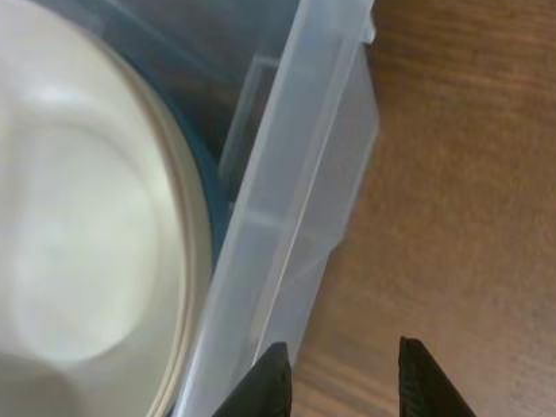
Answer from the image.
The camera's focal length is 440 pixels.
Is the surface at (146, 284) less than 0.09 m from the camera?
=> no
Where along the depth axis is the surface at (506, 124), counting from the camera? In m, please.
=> 0.185 m or so.
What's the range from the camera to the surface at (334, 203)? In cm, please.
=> About 20.0 cm from the camera.
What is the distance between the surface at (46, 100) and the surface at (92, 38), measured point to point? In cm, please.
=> 7.9 cm
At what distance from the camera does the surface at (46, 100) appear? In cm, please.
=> 22.5 cm.
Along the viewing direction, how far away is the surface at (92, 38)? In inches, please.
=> I'd say 6.4 in.
